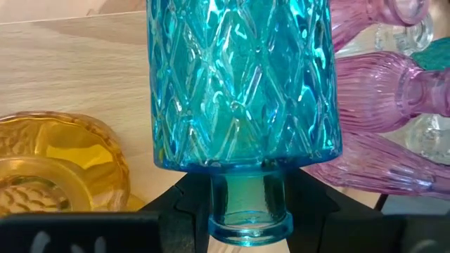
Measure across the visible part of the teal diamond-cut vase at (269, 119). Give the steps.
Actual size ≈ 6.5 cm
Endpoints: (152, 125), (338, 117)
Size in pixels = √((338 - 152)² + (125 - 117)²) = 186 px
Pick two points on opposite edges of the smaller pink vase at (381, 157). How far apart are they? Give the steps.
Actual size ≈ 4.7 cm
Endpoints: (376, 191), (384, 138)
Size in pixels = √((384 - 376)² + (191 - 138)²) = 54 px
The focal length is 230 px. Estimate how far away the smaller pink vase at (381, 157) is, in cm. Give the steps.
Distance = focal length · actual size / size in pixels = 230 · 4.7 / 54 = 20.0 cm
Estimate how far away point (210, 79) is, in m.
0.070
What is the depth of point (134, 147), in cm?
18.5
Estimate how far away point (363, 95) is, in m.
0.157
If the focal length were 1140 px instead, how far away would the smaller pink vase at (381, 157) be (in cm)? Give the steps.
Distance = focal length · actual size / size in pixels = 1140 · 4.7 / 54 = 99.2 cm
